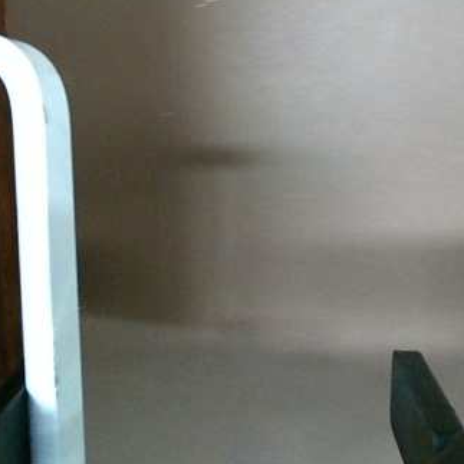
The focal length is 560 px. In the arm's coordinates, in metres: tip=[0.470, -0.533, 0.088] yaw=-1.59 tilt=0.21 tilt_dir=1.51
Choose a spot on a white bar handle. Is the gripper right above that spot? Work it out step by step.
White bar handle: pixel (32, 81)
Going straight down, the gripper lands at: (285, 272)
Offset right in the picture ≈ -0.029 m
Offset up in the picture ≈ 0.081 m
Picture right, in the arm's axes = (cos(yaw), sin(yaw)) = (cos(-1.59), sin(-1.59)) = (-0.019, -1.000)
Picture up, in the arm's axes = (-sin(yaw), cos(yaw)) = (1.000, -0.019)
Move = offset right × picture right + offset up × picture up = -0.029 × (-0.019, -1.000) + 0.081 × (1.000, -0.019) = (0.082, 0.027) m
Target = tip + move = (0.470, -0.533) + (0.082, 0.027) = (0.552, -0.506) m
Distance to move = √(0.082² + 0.027²) = 0.086 m
Lined up (within 0.02 m)? 0.086 ≥ 0.02, so no
